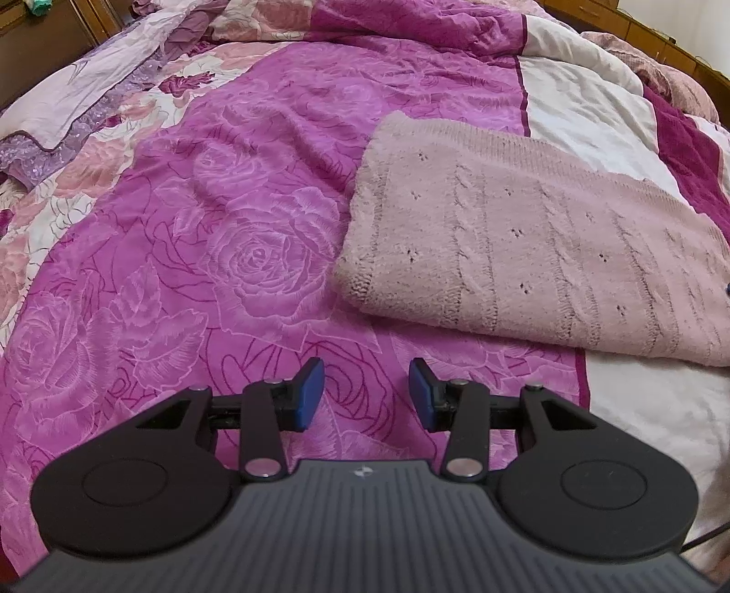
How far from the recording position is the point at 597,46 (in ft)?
1.421

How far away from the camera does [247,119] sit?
12.57 inches

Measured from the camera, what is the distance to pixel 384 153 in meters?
0.242

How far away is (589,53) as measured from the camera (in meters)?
0.434

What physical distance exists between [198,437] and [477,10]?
29.67 inches

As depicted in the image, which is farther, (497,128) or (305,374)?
(497,128)

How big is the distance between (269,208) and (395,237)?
0.100 meters

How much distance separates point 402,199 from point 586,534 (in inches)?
8.07

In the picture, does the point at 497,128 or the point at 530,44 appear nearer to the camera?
the point at 497,128

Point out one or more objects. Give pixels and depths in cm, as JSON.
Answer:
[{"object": "pink knitted sweater", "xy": [524, 246], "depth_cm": 21.3}]

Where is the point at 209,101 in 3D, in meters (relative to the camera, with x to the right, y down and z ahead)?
(-0.192, -0.228, 0.345)

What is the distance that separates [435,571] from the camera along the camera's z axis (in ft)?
0.116

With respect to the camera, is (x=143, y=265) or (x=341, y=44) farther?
(x=341, y=44)

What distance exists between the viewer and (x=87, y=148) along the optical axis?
0.909 ft

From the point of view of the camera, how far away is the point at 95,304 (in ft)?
0.603

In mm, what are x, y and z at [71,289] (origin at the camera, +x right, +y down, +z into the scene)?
(-223, 3, 187)

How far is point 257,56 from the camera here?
469 mm

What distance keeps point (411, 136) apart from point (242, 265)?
17.3 cm
